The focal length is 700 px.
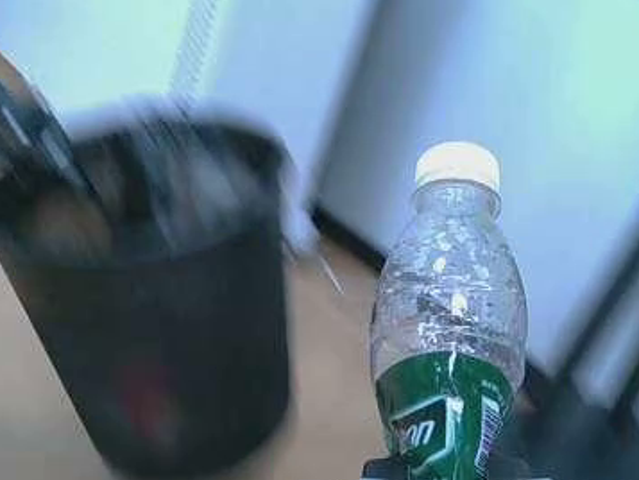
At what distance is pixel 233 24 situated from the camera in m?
1.10

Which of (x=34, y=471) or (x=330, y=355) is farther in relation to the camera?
(x=330, y=355)

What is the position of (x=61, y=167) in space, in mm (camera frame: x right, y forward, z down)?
(-209, 612, -57)

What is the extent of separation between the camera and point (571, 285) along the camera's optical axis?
3.619 ft

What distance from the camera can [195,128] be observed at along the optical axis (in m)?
0.66

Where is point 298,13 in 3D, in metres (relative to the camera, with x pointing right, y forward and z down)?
(-0.029, 1.157, -0.355)

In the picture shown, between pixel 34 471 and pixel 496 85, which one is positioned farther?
pixel 496 85

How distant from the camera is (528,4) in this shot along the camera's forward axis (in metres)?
1.18

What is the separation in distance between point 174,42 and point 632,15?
2.266ft

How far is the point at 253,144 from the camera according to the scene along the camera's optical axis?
633 millimetres

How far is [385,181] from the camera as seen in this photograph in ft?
4.75

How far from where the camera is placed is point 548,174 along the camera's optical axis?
1.14 m

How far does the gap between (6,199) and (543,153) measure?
83.7 cm

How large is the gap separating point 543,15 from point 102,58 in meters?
0.75

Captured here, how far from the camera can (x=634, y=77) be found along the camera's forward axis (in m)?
1.02

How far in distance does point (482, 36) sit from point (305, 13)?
0.32 metres

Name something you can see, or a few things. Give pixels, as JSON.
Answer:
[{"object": "clear bottle", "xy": [451, 337]}]
